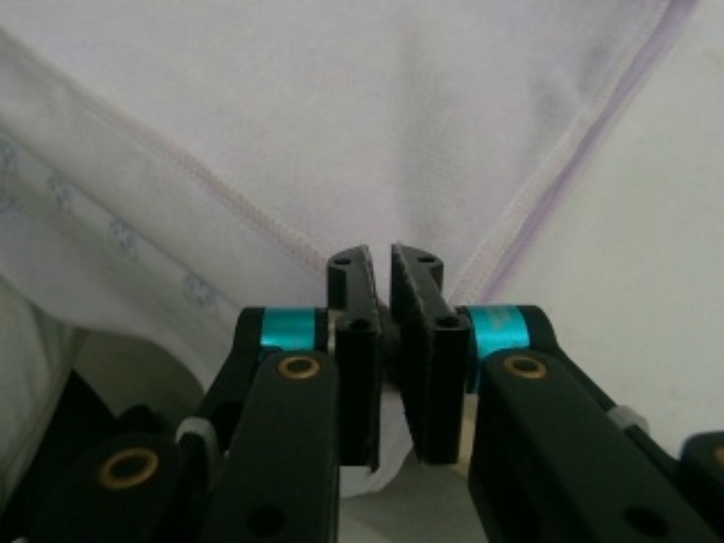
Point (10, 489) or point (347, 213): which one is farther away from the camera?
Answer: point (10, 489)
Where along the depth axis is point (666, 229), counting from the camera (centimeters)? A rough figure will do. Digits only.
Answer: 18
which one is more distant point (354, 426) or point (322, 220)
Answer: point (322, 220)
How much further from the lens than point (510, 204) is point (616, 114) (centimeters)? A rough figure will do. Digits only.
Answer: 4
